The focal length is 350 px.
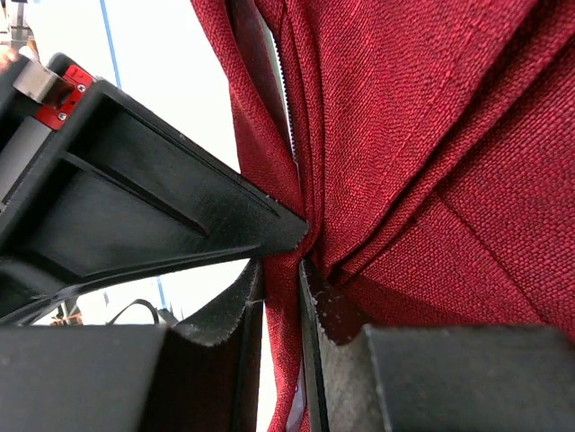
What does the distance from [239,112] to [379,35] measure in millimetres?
55

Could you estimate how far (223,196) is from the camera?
0.382 feet

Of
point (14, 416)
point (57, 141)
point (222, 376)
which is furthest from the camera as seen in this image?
point (57, 141)

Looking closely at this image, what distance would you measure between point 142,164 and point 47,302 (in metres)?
0.050

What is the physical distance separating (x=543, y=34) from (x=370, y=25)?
0.045 meters

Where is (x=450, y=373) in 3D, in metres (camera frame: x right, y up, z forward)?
(0.016, -0.015, 0.034)

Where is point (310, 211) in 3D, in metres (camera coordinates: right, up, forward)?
(0.009, 0.002, 0.132)

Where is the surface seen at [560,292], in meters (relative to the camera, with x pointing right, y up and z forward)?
(0.065, -0.018, 0.083)

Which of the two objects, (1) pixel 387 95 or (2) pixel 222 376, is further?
(1) pixel 387 95

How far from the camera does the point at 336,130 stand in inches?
4.68

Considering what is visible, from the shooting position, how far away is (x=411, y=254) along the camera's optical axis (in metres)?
0.111

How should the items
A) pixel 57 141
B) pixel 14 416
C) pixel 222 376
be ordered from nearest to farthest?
pixel 14 416
pixel 222 376
pixel 57 141

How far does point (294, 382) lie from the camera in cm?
14.8

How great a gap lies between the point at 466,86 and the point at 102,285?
0.115 m

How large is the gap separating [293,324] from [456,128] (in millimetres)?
95

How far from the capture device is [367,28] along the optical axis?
10.2 centimetres

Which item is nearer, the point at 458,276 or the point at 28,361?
the point at 28,361

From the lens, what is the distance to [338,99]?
116mm

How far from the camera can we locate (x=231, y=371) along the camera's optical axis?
6.7cm

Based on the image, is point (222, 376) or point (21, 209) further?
point (21, 209)

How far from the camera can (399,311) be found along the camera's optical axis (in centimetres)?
12.0

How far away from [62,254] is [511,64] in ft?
0.435

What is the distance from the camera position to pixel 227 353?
6.3 centimetres
